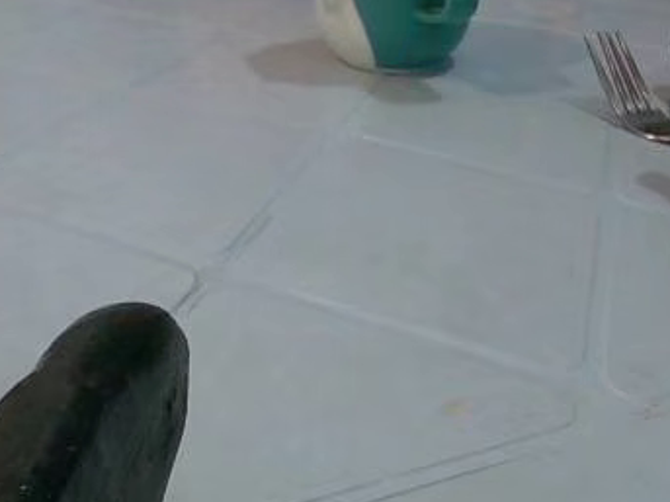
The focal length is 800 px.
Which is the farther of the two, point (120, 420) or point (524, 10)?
point (524, 10)

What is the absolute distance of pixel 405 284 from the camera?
23.6cm

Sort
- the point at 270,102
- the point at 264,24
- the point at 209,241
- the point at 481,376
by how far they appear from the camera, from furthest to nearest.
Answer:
the point at 264,24, the point at 270,102, the point at 209,241, the point at 481,376

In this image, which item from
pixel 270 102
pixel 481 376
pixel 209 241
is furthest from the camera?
pixel 270 102

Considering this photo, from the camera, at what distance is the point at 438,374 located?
20.0 centimetres

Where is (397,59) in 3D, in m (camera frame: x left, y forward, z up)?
(-0.031, 0.387, 0.091)

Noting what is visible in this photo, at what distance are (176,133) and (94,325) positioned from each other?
25.3 cm

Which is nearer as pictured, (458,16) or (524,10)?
(458,16)

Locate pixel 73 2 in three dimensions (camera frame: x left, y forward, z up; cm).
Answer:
(16.3, 52.0, 15.4)

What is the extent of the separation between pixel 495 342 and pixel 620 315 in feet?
0.13

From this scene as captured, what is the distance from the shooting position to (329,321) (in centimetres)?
22.0

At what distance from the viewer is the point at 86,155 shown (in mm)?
316

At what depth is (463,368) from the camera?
202 mm

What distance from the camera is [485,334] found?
215 mm

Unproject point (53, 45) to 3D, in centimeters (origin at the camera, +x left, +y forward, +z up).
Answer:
(14.9, 44.1, 10.8)

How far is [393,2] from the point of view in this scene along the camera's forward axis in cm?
36.6

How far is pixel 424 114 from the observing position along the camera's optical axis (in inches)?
14.02

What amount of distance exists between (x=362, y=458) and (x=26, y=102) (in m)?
0.26

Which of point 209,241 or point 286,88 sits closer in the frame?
point 209,241

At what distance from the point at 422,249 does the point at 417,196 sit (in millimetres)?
37

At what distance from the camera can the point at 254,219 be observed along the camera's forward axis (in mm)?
270

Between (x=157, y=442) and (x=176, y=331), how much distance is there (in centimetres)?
1.5

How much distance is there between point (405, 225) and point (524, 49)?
0.22 meters
